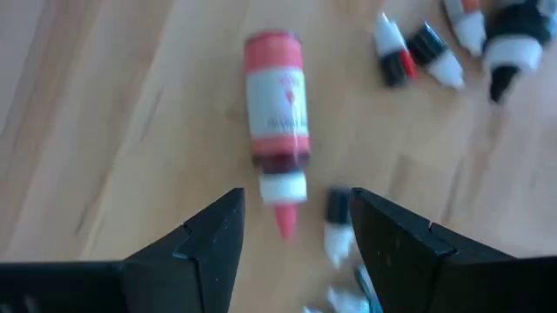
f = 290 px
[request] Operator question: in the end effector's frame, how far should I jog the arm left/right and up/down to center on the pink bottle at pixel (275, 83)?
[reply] left by 1.1 cm and up by 4.0 cm
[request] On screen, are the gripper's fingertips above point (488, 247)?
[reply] yes
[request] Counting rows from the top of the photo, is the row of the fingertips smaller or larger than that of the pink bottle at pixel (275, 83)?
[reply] larger
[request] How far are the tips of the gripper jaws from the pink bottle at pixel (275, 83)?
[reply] 6.6 cm
